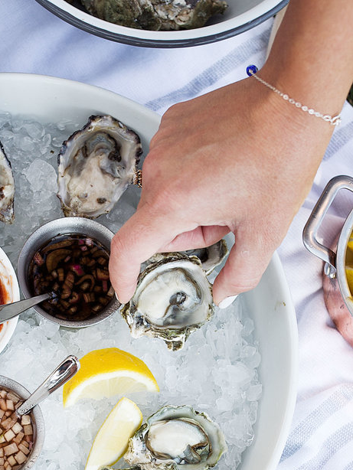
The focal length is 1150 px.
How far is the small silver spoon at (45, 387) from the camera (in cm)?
70.9
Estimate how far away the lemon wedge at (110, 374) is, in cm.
71.9
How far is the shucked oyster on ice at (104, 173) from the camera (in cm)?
75.1
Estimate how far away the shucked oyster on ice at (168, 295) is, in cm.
74.7
